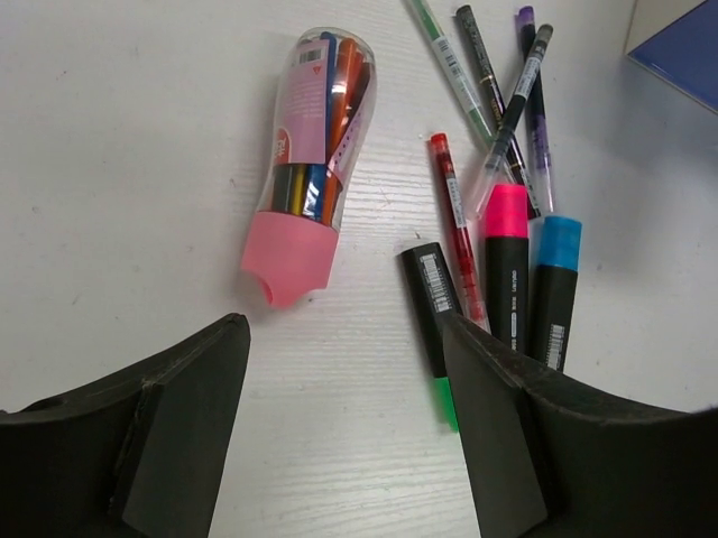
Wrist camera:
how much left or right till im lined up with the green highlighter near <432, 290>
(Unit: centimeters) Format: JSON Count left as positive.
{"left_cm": -4.5}
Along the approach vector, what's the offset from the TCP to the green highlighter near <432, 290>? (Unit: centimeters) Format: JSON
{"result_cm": 6.5}
